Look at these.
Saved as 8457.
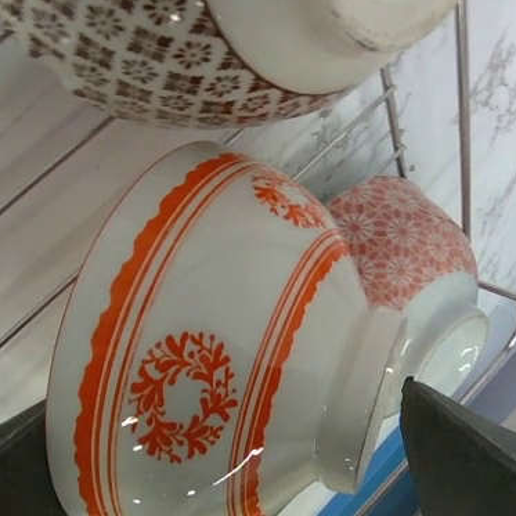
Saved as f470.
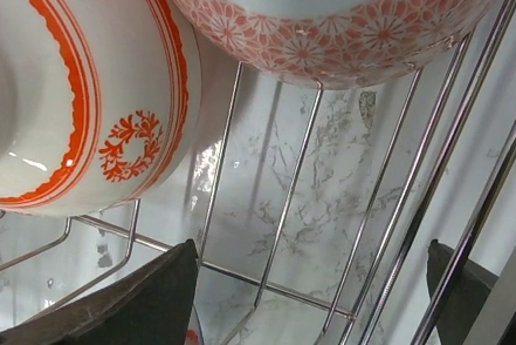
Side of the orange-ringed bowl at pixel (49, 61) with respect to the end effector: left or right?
left
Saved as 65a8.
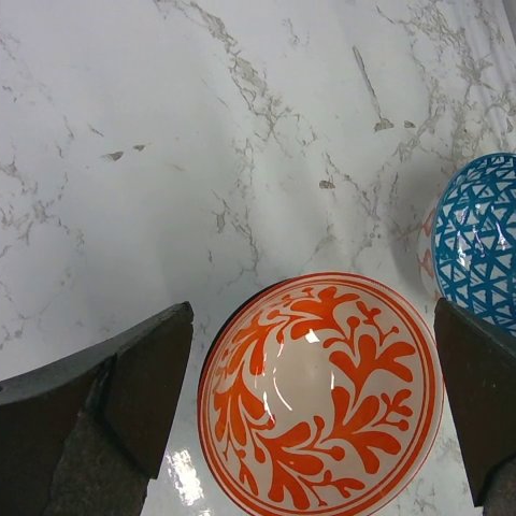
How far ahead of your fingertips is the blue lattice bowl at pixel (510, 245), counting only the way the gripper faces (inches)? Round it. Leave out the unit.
5
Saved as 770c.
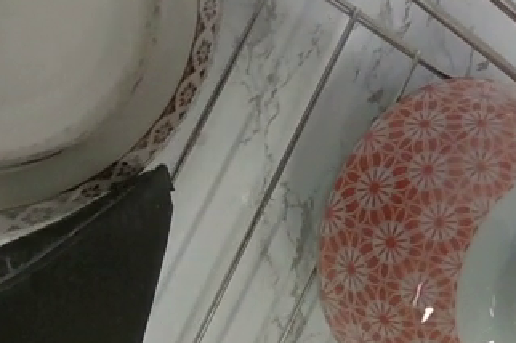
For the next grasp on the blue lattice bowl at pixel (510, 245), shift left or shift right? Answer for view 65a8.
right
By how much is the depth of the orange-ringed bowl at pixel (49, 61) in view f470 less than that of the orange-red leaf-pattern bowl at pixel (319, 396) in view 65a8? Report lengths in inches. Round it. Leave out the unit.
4
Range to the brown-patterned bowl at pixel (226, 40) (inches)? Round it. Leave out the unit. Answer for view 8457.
4
